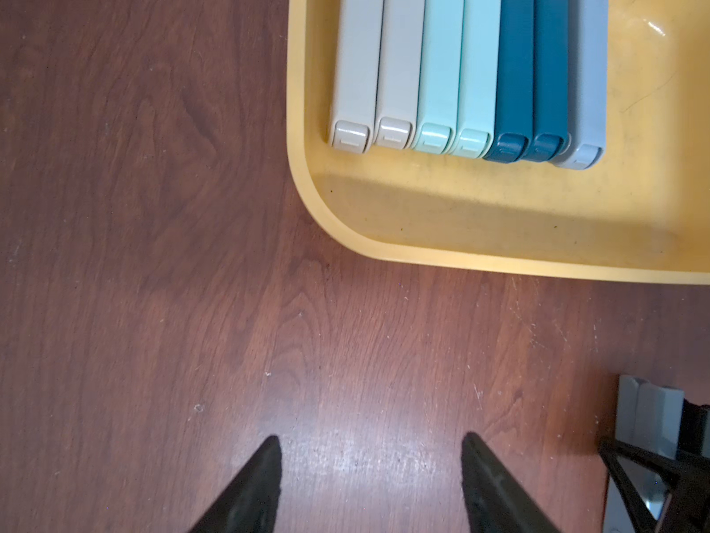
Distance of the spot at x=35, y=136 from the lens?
18.9 cm
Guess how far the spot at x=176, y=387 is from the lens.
19.5 cm
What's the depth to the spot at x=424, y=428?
22.1 cm
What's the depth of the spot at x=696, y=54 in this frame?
26.9 cm
